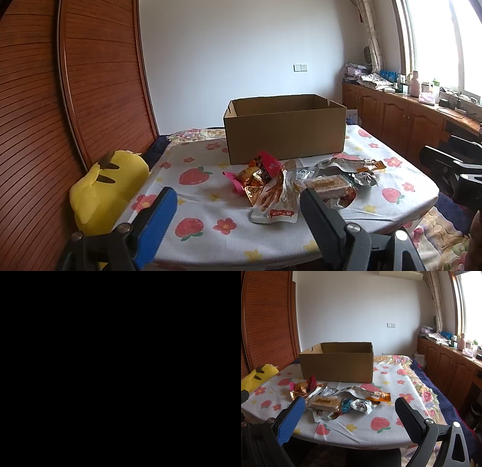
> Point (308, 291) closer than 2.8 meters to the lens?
Yes.
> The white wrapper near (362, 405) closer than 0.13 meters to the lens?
No.
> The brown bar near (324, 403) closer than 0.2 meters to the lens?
No.
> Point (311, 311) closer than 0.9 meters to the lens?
No.
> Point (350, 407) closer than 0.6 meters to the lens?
Yes.
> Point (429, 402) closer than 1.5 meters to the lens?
Yes.
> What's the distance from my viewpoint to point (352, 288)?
About 1.71 meters.
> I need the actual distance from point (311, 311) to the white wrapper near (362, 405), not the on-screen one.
About 2.30 meters.
